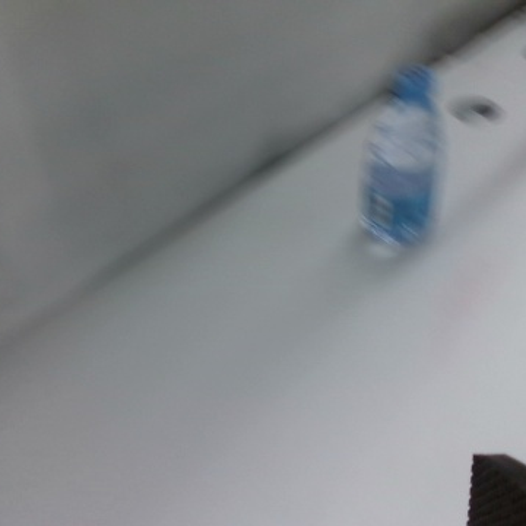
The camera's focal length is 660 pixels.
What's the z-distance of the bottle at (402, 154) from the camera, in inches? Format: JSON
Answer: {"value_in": 21.1}
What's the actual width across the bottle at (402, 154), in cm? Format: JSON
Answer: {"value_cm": 6.1}
